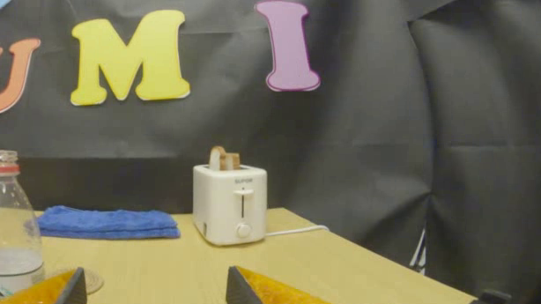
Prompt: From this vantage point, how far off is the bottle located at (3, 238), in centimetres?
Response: Approximately 12.9 centimetres.

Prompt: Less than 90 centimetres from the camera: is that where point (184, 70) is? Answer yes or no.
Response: Yes.

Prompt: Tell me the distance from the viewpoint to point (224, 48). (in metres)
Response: Approximately 0.770 metres.

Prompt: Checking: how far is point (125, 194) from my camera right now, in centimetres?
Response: Approximately 71.4 centimetres.

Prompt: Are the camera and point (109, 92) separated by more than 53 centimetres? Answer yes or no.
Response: Yes.

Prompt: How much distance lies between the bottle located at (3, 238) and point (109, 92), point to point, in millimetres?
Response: Approximately 690 millimetres.

